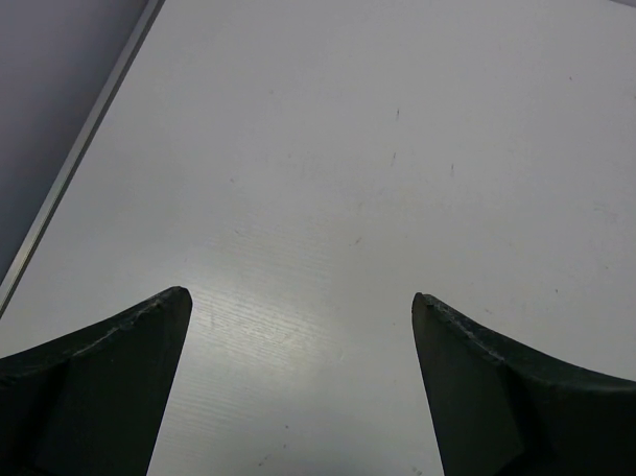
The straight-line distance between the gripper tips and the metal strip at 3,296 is 13.9 in.
